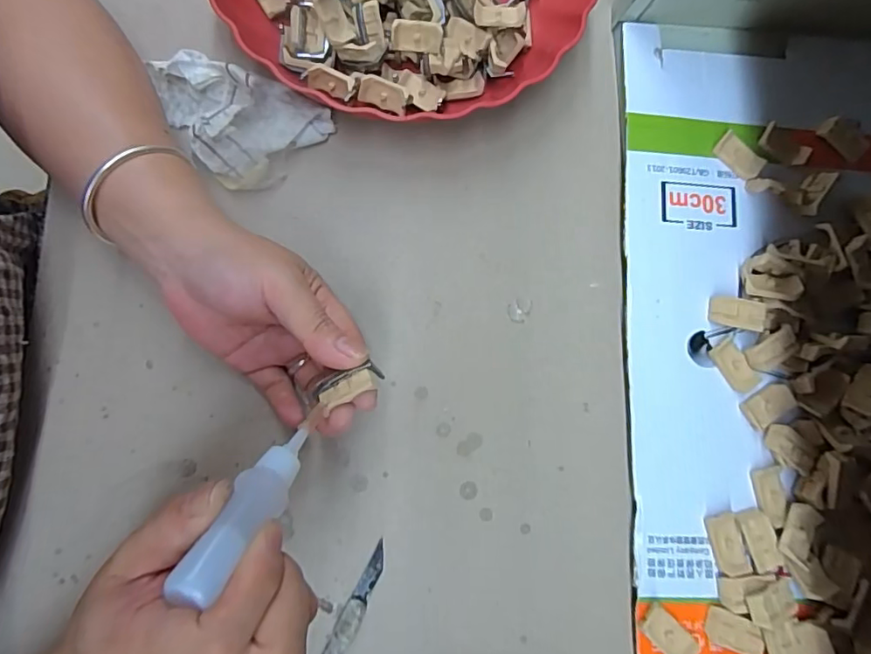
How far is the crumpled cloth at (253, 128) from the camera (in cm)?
33.4
